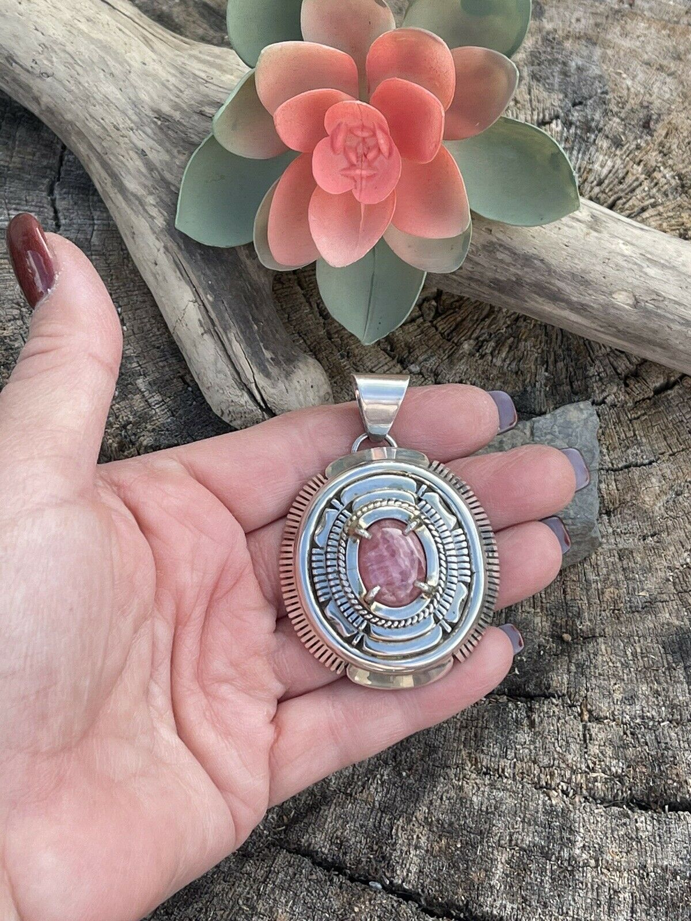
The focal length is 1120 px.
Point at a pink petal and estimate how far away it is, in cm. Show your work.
Position in the image: (292, 216)
Endpoints: (288, 265), (299, 156)
Apparent span = sqrt((299 - 288)**2 + (265 - 156)**2) = 110 px
Physical span ~ 2.4 cm
Depth = focal length * physical span / apparent span = 1120 * 2.4 / 110 = 24.4 cm
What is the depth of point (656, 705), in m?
0.27
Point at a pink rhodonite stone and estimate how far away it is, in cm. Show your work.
Position in the image: (391, 563)
Endpoints: (382, 518), (401, 607)
Apparent span = sqrt((401 - 382)**2 + (607 - 518)**2) = 91 px
Physical span ~ 2.1 cm
Depth = focal length * physical span / apparent span = 1120 * 2.1 / 91 = 25.8 cm
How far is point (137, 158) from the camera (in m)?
0.26
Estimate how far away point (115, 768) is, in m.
0.23
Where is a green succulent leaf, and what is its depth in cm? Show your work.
Position in the image: (516, 174)
Endpoints: (445, 141), (579, 206)
Apparent span = sqrt((579 - 445)**2 + (206 - 141)**2) = 149 px
Physical span ~ 3.3 cm
Depth = focal length * physical span / apparent span = 1120 * 3.3 / 149 = 24.8 cm
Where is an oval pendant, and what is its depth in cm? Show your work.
Position in the image: (388, 557)
Endpoints: (371, 375), (399, 687)
Apparent span = sqrt((399 - 371)**2 + (687 - 375)**2) = 313 px
Physical span ~ 7.5 cm
Depth = focal length * physical span / apparent span = 1120 * 7.5 / 313 = 26.8 cm
